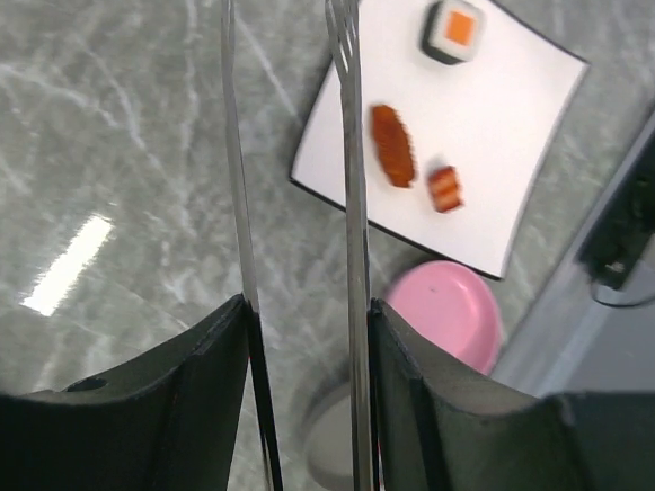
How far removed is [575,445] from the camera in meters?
0.03

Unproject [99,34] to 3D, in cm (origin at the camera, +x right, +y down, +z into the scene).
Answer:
(-14.9, -13.8, 28.8)

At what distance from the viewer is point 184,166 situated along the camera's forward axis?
314 mm

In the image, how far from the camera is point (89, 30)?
286 millimetres

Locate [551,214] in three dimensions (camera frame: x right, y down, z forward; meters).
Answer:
(0.222, -0.031, 0.435)

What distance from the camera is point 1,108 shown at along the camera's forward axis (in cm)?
27.4

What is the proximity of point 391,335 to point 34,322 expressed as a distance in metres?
0.28

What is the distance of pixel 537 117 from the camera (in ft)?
1.30

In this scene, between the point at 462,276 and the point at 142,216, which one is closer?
the point at 142,216

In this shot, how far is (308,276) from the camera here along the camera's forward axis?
1.161 ft

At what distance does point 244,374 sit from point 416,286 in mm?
265

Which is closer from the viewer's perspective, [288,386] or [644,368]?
[288,386]

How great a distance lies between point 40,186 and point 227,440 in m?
0.25

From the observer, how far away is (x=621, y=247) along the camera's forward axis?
17.96 inches

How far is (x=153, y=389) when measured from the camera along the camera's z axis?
0.231 feet

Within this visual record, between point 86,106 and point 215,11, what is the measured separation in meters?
0.11

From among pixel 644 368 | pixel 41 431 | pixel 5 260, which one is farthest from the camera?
pixel 644 368

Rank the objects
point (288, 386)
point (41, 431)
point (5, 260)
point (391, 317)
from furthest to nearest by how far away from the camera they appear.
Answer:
point (288, 386), point (5, 260), point (391, 317), point (41, 431)

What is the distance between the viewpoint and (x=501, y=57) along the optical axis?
37.9 centimetres

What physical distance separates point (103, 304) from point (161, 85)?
0.516 ft

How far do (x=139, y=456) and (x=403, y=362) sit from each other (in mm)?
51

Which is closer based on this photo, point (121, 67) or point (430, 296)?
point (121, 67)

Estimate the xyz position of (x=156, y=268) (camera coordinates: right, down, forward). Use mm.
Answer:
(-122, 17, 314)
